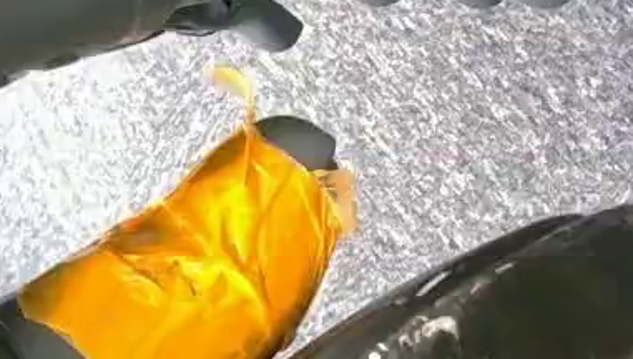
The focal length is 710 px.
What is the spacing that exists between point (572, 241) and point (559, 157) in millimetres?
602

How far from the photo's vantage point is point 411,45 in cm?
75.9

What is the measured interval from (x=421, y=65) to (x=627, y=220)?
2.202ft

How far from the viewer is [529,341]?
7.9 cm

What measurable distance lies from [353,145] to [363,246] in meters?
0.116

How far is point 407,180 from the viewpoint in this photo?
772 mm

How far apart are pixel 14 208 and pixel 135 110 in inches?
15.03

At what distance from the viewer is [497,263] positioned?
0.086 m

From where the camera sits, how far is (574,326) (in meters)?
0.081

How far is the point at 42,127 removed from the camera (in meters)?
1.176

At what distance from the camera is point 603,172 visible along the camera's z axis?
63.0 cm

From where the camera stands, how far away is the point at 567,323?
81 mm

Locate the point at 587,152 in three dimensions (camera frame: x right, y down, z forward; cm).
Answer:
(25.1, -2.5, 63.9)

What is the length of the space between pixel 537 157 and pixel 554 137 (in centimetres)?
2.6

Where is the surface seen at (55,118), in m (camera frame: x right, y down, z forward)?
(-0.400, -0.093, 1.150)

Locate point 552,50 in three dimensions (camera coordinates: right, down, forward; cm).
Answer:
(22.3, -12.1, 65.7)

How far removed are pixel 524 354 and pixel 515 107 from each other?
2.091 ft

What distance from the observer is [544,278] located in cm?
8.4
